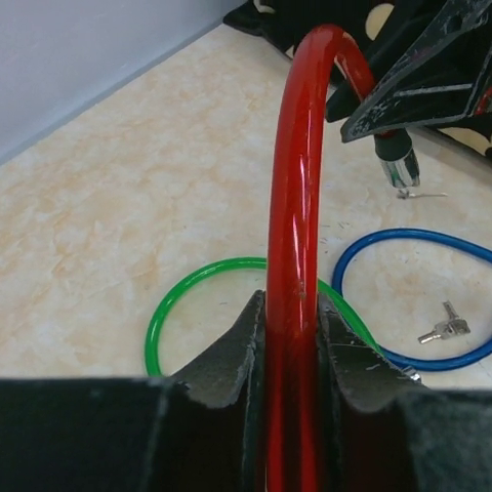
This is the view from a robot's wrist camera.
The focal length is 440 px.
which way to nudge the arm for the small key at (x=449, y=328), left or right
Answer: Right.
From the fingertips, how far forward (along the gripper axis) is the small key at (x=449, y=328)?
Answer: Approx. 15.4 centimetres.
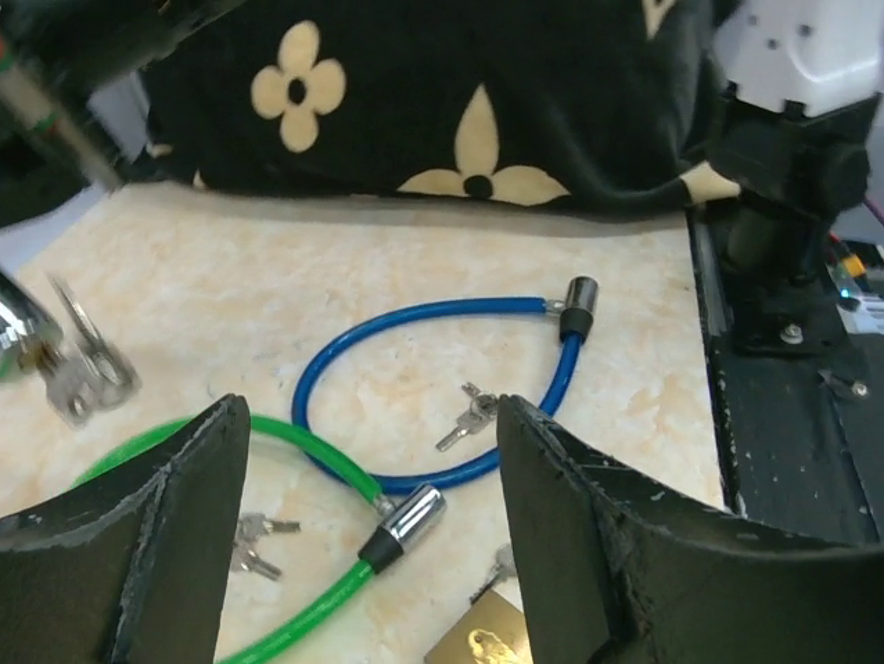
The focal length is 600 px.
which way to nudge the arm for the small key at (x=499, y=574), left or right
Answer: Right.
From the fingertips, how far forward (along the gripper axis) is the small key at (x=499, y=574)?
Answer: Approx. 3.0 centimetres.
